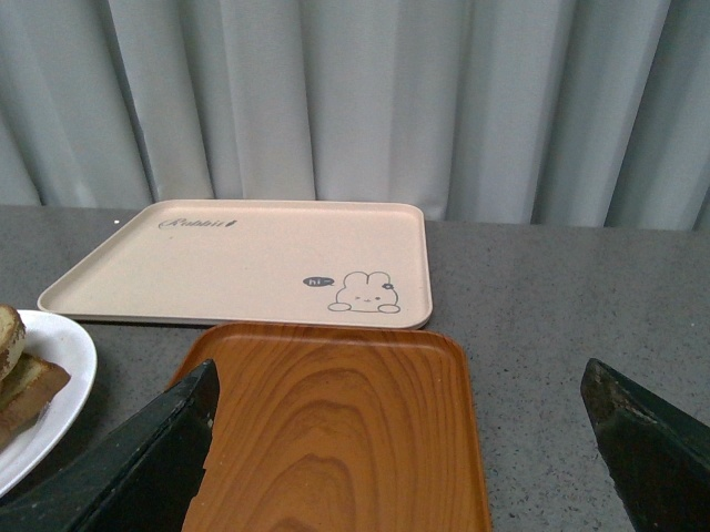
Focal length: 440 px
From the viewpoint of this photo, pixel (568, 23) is 18.9 inches away.
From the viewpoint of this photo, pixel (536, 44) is 19.2 inches away.
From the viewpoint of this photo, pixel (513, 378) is 13.9 inches away.
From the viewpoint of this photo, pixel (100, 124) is 22.7 inches away.
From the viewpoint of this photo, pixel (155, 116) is 21.8 inches away.
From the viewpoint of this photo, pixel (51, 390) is 12.1 inches away.
